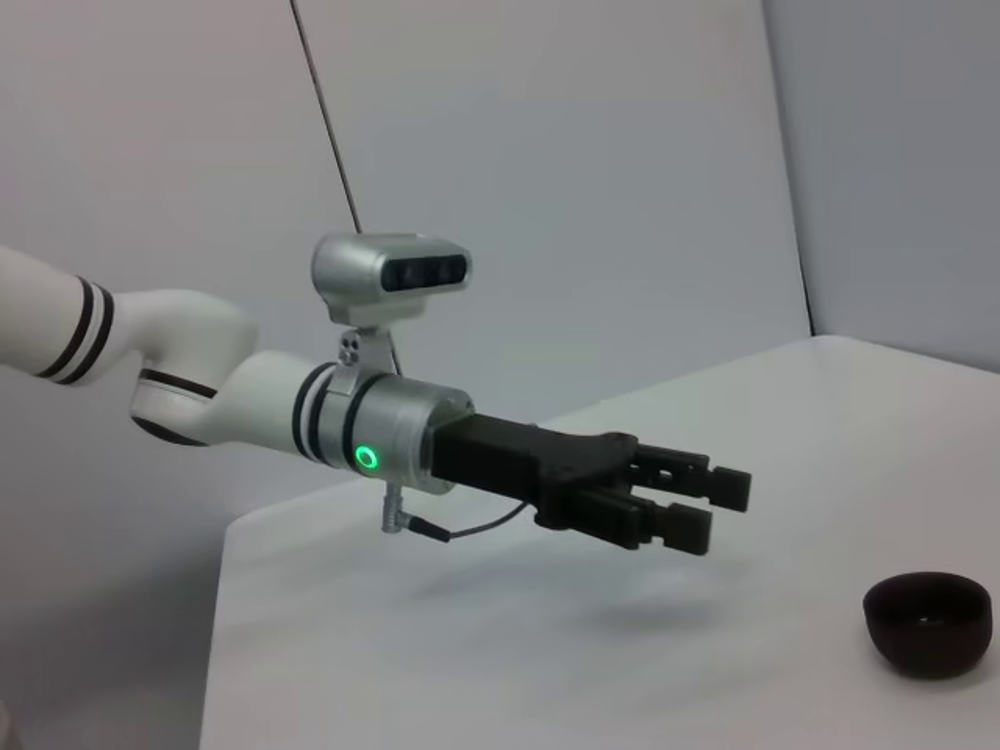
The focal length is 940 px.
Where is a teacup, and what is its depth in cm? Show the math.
Pixel: (930, 624)
Opposite edges: (928, 572), (928, 680)
Apparent size = 680 - 572 = 108 px
Actual size ≈ 4.9 cm
Distance = focal length * actual size / apparent size = 940 * 4.9 / 108 = 42.6 cm
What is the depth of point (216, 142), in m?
0.734
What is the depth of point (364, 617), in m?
0.579
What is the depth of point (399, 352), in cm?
82.1
